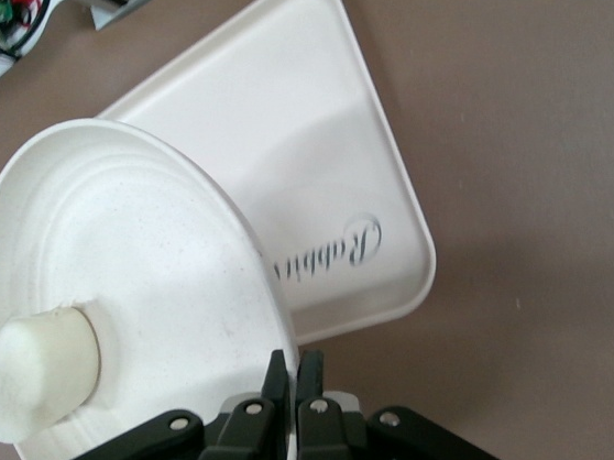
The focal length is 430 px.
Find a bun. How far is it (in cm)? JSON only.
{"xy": [36, 367], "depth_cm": 17.2}
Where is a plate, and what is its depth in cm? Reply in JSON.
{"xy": [135, 283], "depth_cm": 18.3}
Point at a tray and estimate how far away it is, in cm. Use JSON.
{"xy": [313, 140], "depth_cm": 27.6}
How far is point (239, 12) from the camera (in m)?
0.30
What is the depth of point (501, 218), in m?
0.23
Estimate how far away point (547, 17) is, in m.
0.22
